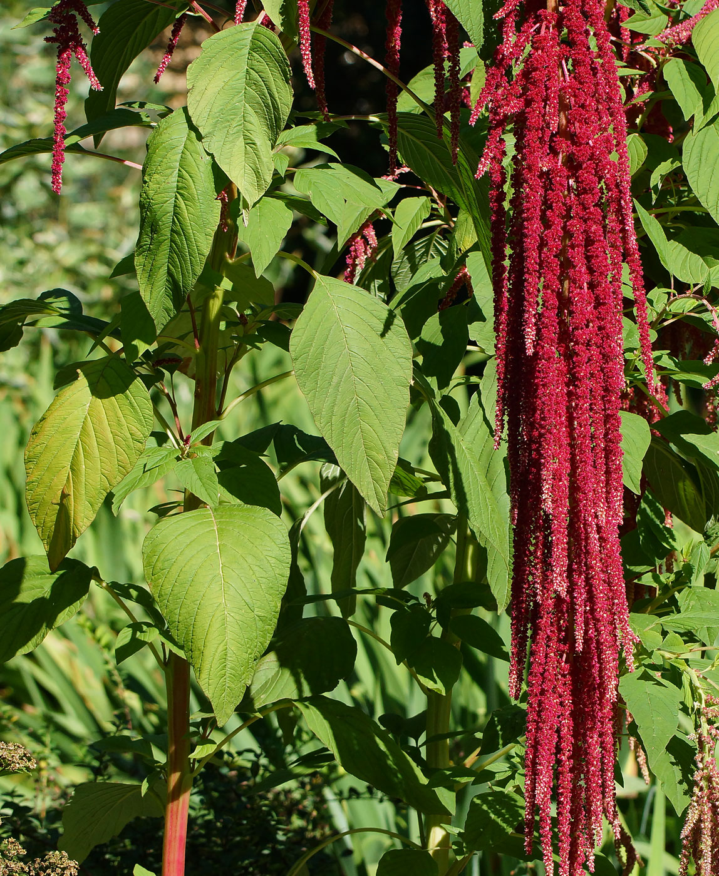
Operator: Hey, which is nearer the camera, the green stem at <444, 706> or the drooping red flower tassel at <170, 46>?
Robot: the drooping red flower tassel
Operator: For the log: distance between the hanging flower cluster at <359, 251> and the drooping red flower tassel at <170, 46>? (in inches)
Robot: 7.6 in
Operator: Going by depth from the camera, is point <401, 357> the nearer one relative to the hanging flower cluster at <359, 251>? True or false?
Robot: true
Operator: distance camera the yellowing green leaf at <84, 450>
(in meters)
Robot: 0.842 m
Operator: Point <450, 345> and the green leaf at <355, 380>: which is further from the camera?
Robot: point <450, 345>
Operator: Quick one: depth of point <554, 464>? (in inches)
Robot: 29.4 in
